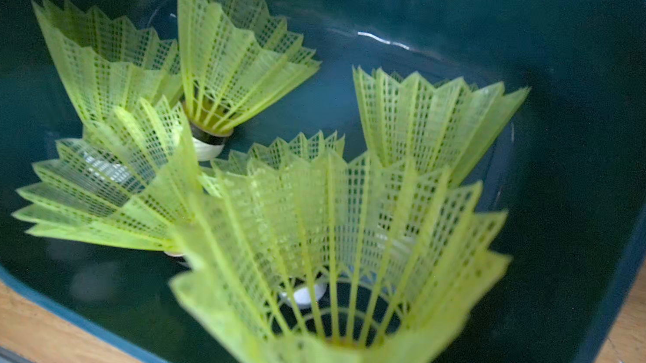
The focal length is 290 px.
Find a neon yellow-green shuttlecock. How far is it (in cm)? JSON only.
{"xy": [97, 199], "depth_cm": 11.9}
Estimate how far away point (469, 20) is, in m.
0.11
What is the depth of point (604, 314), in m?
0.08
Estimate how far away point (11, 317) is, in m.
0.21
